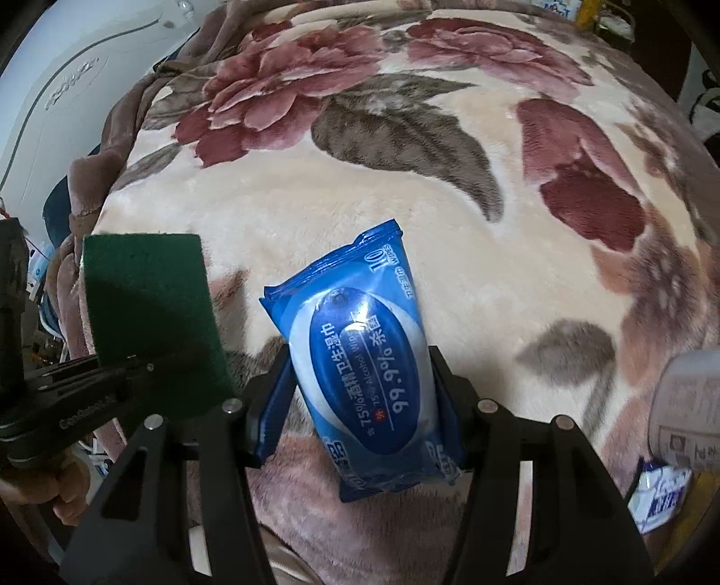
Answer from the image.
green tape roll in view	N
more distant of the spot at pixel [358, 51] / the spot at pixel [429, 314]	the spot at pixel [358, 51]
